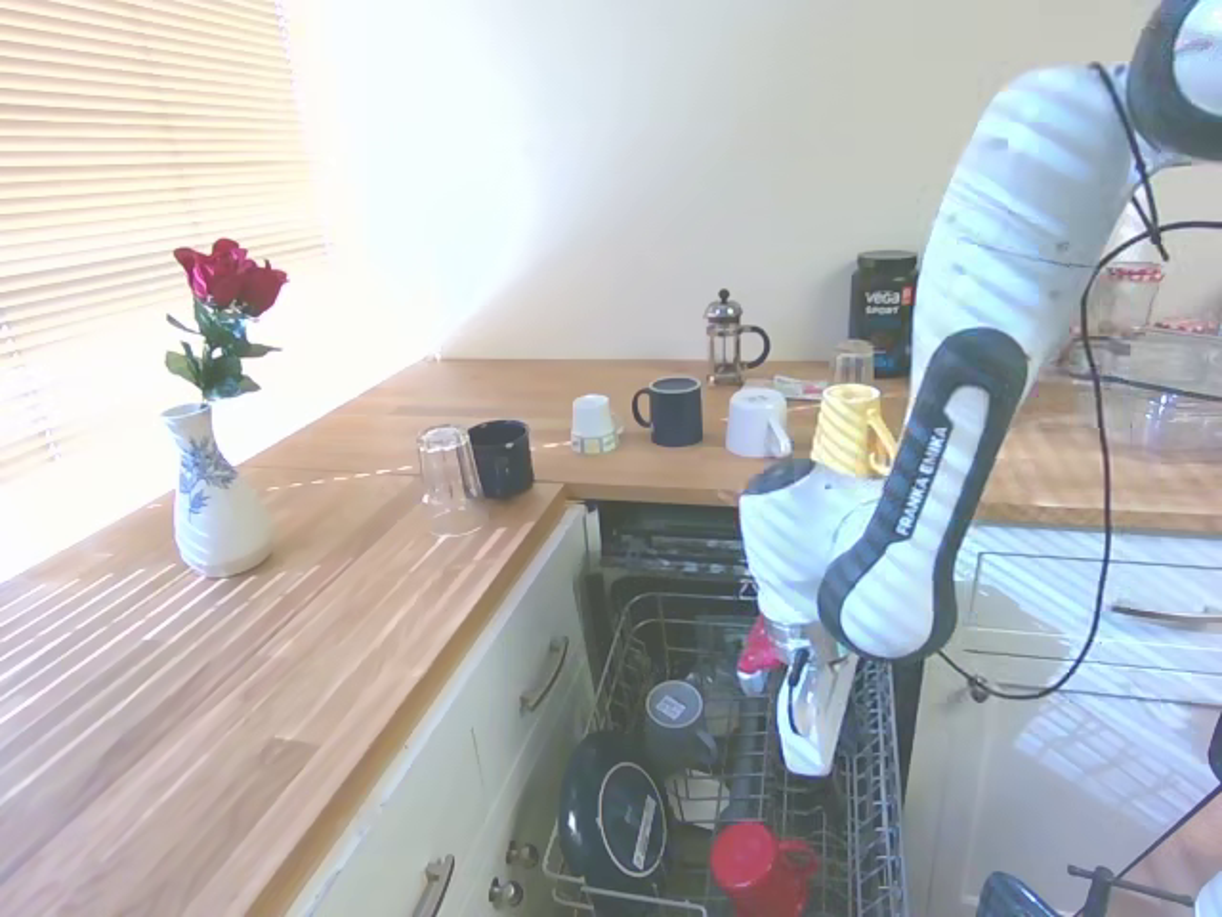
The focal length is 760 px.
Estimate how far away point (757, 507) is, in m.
0.659
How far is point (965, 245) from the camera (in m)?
0.513
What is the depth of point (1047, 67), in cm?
48.1
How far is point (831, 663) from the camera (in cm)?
70.2
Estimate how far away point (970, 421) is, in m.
0.506
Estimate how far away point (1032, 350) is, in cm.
50.2
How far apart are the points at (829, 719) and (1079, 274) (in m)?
0.415
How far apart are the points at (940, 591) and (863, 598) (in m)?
0.052
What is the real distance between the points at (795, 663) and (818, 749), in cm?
7.3
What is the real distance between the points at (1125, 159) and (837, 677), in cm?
47.8
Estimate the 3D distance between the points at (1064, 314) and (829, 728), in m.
0.394
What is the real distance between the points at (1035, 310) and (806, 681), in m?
0.358
